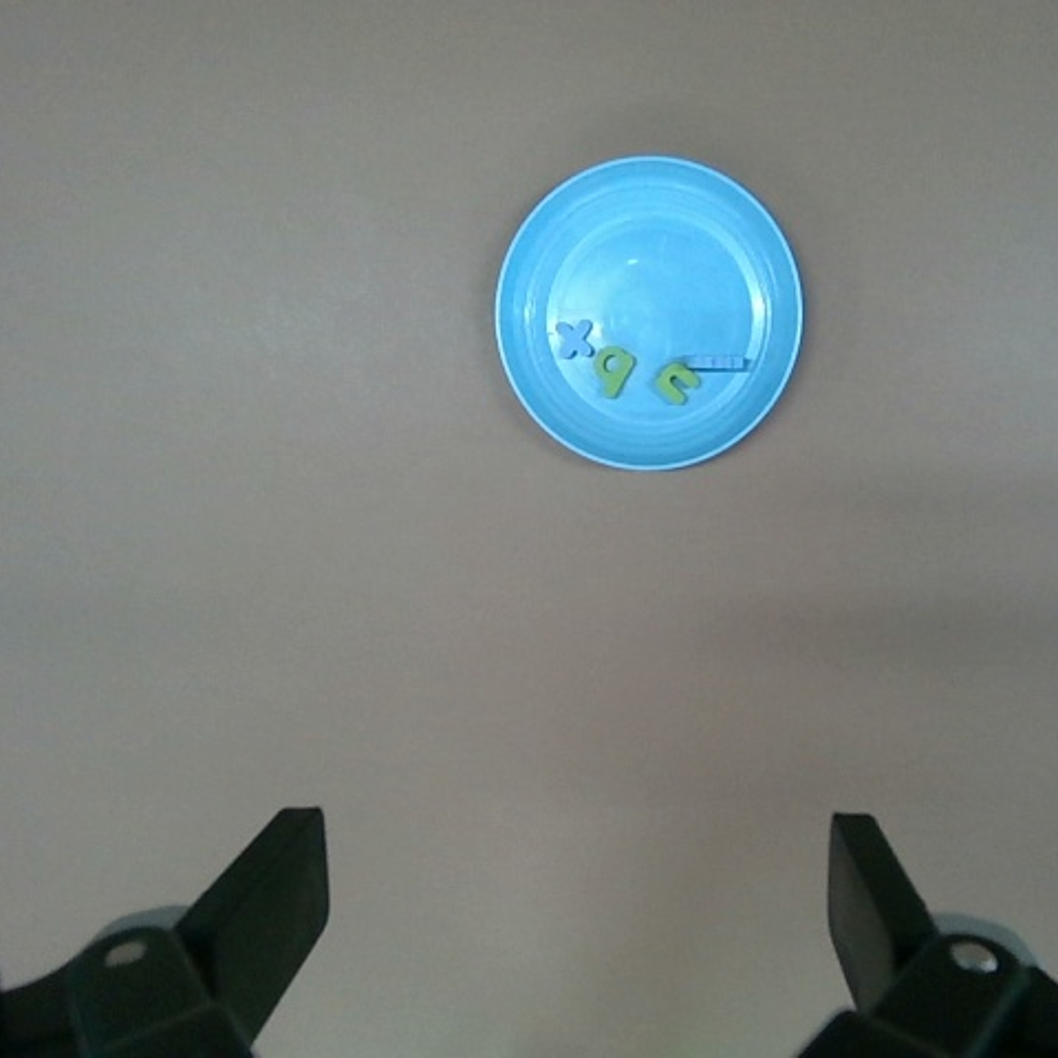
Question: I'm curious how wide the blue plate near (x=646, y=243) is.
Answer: 7.9 in

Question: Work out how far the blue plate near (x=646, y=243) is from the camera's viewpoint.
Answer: 22.3 in

